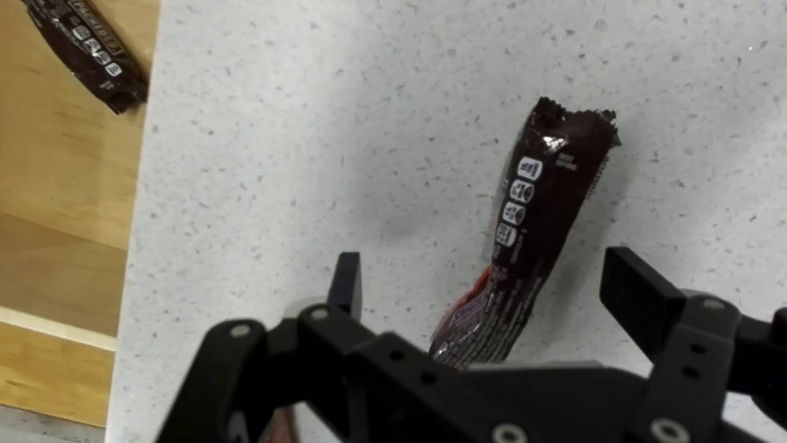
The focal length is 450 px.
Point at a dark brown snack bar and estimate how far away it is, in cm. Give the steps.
Position in the image: (77, 34)
Edge pixels: (65, 64), (109, 29)
Apparent span = √((109 − 65)² + (64 − 29)²) = 56 px
Physical span ≈ 3.5 cm
Distance = focal length × physical span / apparent span = 450 × 3.5 / 56 = 28.1 cm
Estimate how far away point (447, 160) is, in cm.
17.9
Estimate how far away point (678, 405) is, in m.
0.073
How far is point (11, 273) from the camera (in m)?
0.317
